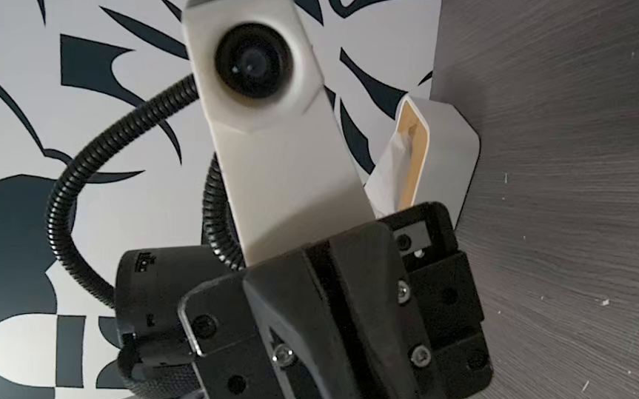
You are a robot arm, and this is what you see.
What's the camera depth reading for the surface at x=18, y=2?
Approx. 70.0 cm
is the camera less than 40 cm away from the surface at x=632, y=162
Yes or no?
Yes
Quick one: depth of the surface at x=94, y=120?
Approx. 71.3 cm
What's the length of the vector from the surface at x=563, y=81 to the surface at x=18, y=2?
Approx. 63.4 cm
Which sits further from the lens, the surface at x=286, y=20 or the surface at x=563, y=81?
The surface at x=563, y=81
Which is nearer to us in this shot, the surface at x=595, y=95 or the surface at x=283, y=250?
The surface at x=283, y=250
